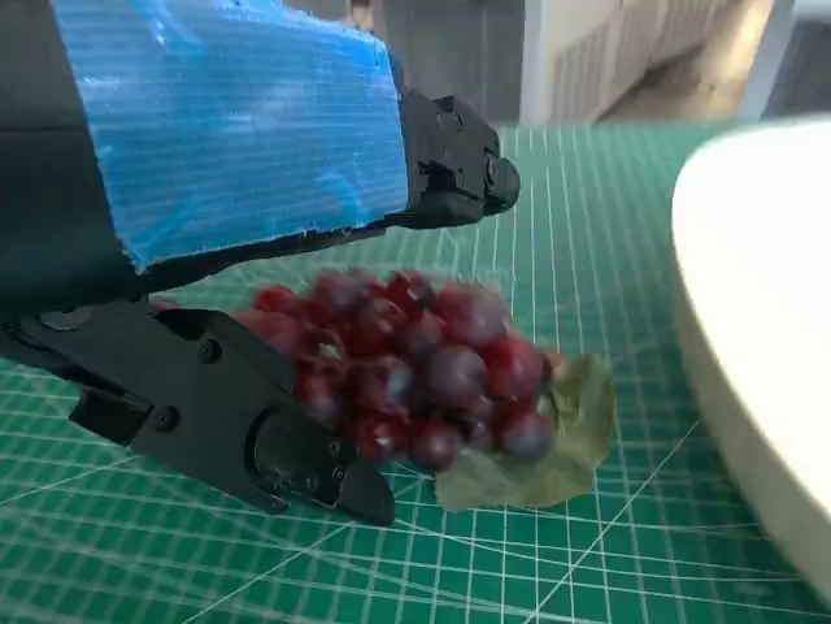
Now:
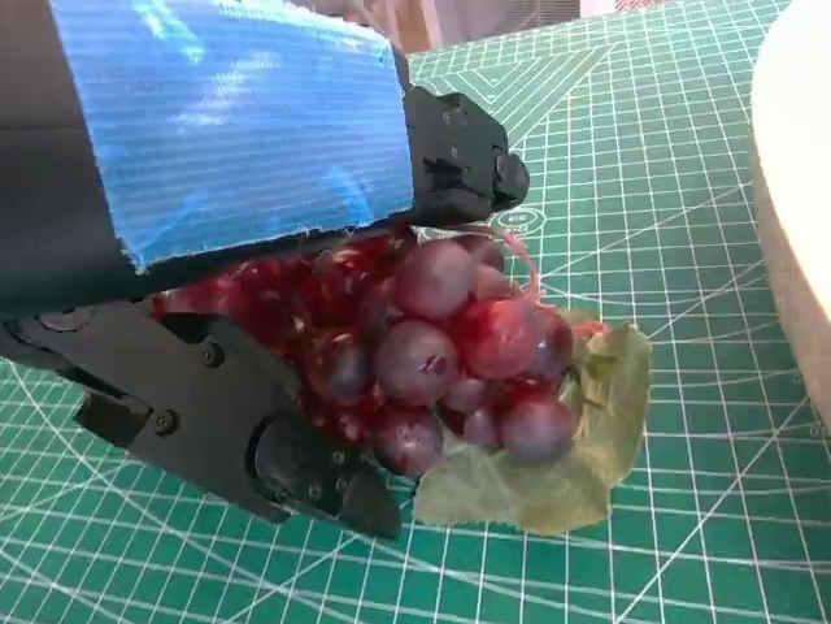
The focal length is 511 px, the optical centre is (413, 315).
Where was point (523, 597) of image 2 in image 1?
[505, 553]
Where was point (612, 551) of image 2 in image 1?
[568, 521]
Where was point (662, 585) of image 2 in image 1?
[603, 543]
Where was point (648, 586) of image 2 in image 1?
[594, 544]
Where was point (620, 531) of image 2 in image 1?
[575, 507]
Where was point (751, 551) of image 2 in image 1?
[663, 520]
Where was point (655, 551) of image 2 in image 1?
[598, 521]
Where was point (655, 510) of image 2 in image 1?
[598, 493]
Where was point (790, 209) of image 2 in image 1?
[692, 287]
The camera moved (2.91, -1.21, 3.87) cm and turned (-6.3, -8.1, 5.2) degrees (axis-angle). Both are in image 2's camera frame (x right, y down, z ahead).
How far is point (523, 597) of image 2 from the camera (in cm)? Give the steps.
In image 1: (505, 553)
Lens distortion: small
Corrected for the turn = (505, 553) rotated by (6.3, 8.1, -5.2) degrees = (595, 483)
Disparity in y = 483 − 597 = -114 px
Pixels from centre = 483 − 315 = 168 px
Depth = (focal length × move down − pixels from centre × move ahead) ÷ disparity = (511 × (-1.21) − 168 × 3.87) ÷ (-114) = (-618.31 − 650.16) ÷ (-114) = -1268.47 ÷ (-114) = 11.1 cm
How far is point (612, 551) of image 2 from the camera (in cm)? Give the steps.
In image 1: (568, 521)
Lens distortion: small
Corrected for the turn = (568, 521) rotated by (6.3, 8.1, -5.2) degrees = (660, 450)
Disparity in y = 450 − 551 = -101 px
Pixels from centre = 450 − 315 = 135 px
Depth = (focal length × move down − pixels from centre × move ahead) ÷ disparity = (511 × (-1.21) − 135 × 3.87) ÷ (-101) = (-618.31 − 522.45) ÷ (-101) = -1140.76 ÷ (-101) = 11.3 cm
